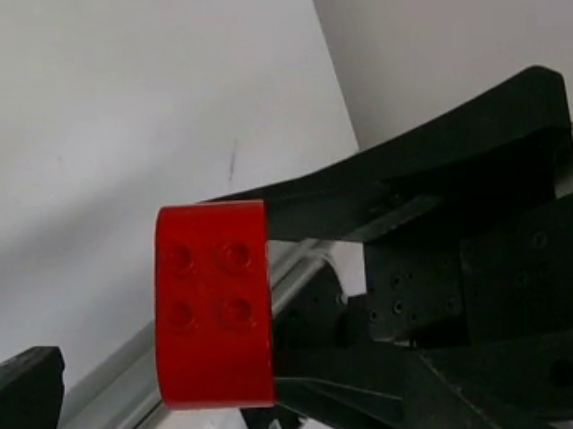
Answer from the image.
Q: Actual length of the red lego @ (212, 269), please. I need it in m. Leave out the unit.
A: 0.058
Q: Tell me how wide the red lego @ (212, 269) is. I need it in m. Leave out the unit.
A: 0.031
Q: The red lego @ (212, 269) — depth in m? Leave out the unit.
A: 0.182
